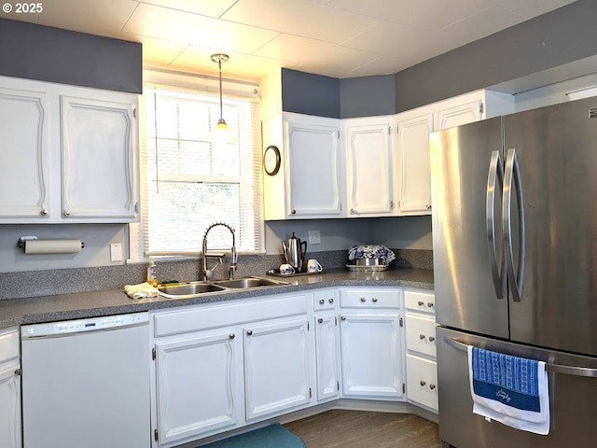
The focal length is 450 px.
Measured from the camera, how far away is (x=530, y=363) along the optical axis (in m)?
1.97

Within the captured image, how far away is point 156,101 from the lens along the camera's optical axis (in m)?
3.14

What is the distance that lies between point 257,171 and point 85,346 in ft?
5.98

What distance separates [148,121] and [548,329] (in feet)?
8.80

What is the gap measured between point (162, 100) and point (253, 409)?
2142mm

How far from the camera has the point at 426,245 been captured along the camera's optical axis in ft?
11.6

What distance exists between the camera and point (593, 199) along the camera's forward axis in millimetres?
1827

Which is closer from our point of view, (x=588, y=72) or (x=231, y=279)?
(x=588, y=72)

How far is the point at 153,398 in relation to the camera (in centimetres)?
236

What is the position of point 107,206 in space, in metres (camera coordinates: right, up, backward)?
(-1.10, 0.10, -2.60)

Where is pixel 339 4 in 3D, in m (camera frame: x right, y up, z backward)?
(0.21, 1.14, -2.34)

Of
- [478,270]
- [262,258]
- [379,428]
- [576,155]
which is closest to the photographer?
[576,155]

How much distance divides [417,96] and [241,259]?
1764mm

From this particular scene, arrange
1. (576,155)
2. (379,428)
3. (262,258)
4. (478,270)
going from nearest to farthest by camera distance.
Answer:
(576,155) < (478,270) < (379,428) < (262,258)

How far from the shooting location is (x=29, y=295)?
2.59 m

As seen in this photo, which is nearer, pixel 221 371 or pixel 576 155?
pixel 576 155

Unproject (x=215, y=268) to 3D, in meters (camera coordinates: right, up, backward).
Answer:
(-0.60, -0.32, -3.23)

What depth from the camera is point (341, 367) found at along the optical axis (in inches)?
118

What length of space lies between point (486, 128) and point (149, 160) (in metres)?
2.15

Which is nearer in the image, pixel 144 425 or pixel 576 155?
pixel 576 155

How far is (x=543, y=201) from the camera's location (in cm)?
198

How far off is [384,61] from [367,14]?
2.50 ft

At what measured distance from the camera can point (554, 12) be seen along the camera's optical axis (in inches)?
96.3
